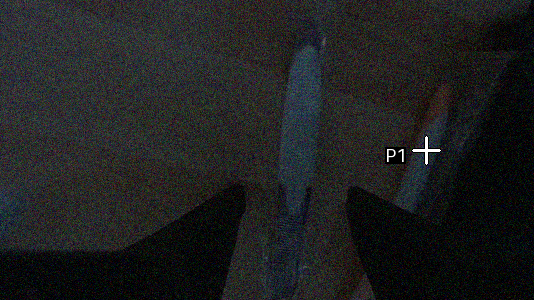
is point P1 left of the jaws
no

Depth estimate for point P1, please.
roughly 10.4 centimeters

